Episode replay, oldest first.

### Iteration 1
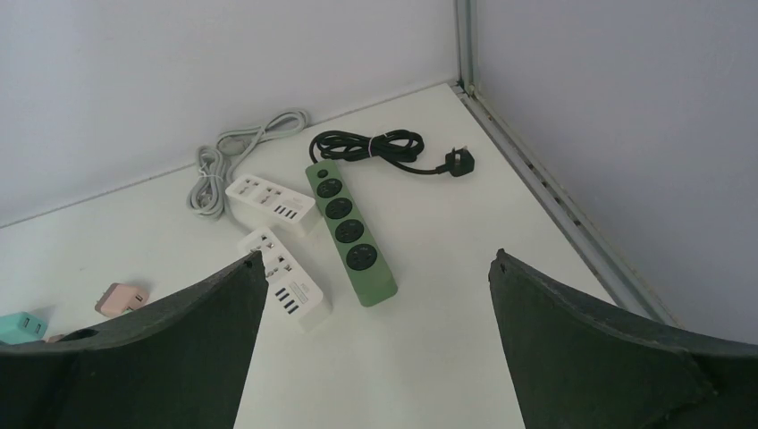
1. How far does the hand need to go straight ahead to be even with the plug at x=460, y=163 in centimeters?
31.2 cm.
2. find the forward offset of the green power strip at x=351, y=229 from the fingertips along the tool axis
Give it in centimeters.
20.7 cm.

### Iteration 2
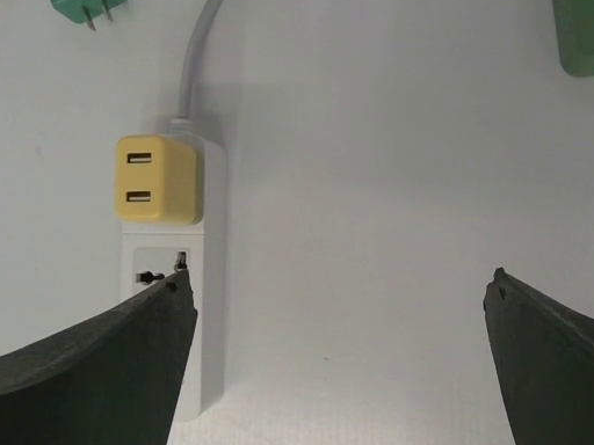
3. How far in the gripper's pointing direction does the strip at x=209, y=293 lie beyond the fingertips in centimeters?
6.5 cm.

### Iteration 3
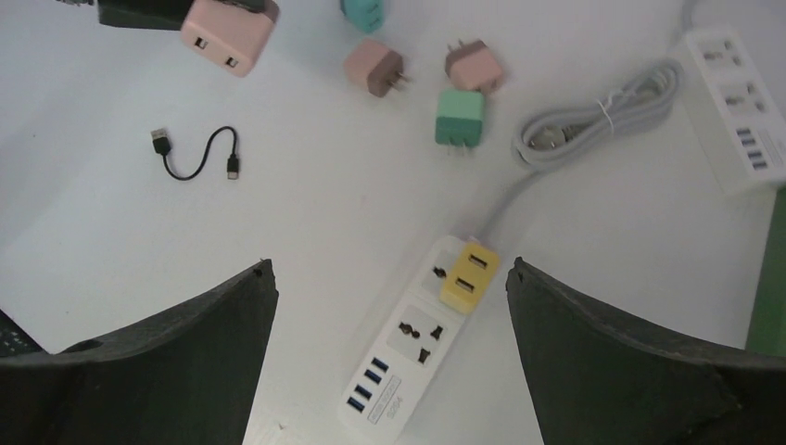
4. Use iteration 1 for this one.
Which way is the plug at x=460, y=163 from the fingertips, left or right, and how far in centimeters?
Right 11.2 cm.

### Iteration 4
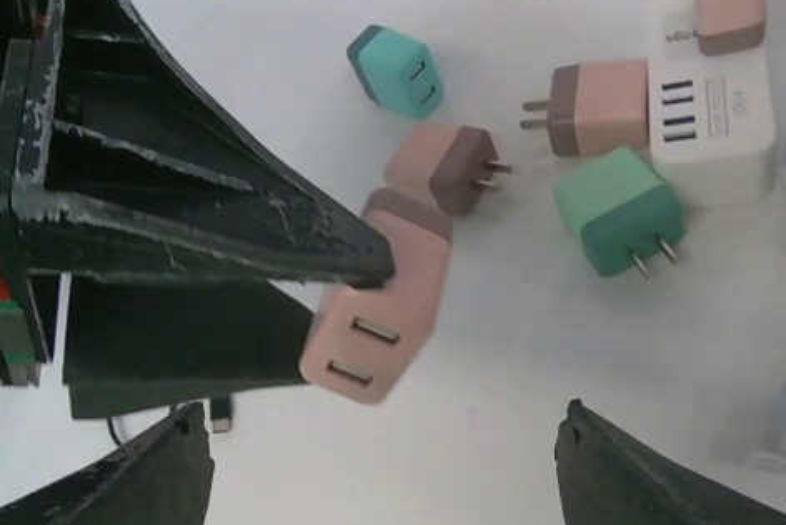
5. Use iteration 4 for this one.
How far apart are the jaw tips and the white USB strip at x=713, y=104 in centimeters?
23.8 cm.
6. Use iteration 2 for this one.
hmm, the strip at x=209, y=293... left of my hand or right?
Left.
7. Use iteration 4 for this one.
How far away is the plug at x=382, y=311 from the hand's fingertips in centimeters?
3.4 cm.
